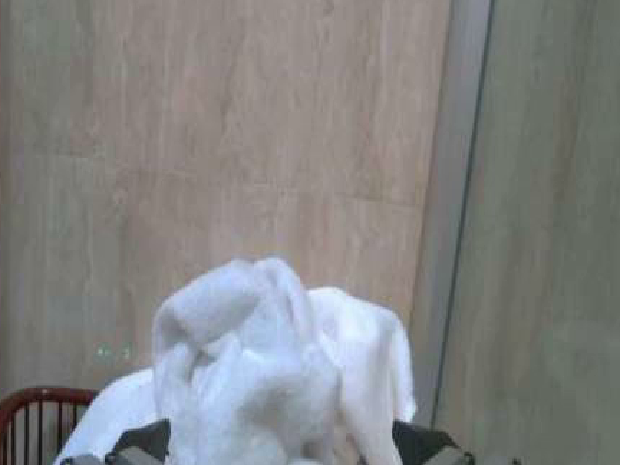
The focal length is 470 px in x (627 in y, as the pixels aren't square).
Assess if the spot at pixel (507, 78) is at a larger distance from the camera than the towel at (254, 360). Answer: yes
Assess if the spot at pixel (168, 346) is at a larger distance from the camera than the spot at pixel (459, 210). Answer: no
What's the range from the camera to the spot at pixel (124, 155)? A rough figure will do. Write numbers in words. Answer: twenty inches
